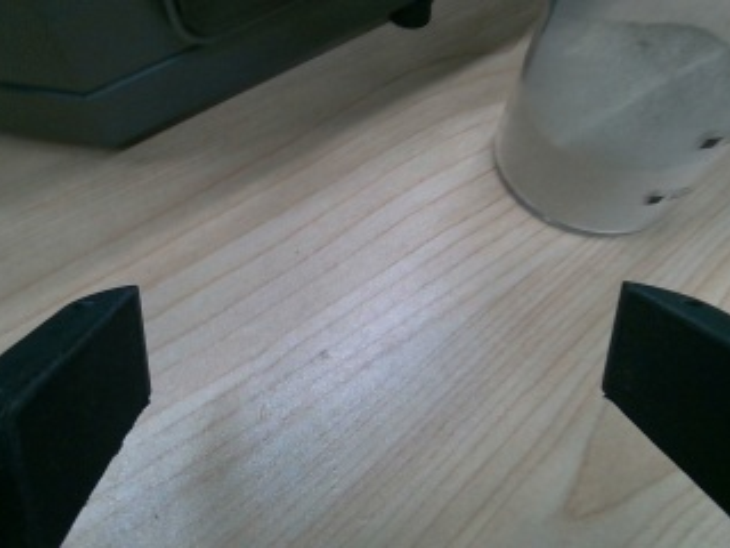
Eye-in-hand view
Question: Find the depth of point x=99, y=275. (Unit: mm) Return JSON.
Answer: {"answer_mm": 132}

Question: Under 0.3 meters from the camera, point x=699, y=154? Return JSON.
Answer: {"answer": true}

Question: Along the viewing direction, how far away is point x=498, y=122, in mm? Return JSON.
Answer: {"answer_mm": 168}

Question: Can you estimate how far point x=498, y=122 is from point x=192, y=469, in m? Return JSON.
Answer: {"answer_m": 0.139}

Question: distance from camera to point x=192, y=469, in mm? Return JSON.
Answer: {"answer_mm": 114}

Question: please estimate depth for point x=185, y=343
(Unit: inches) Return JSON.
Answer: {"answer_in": 5.0}

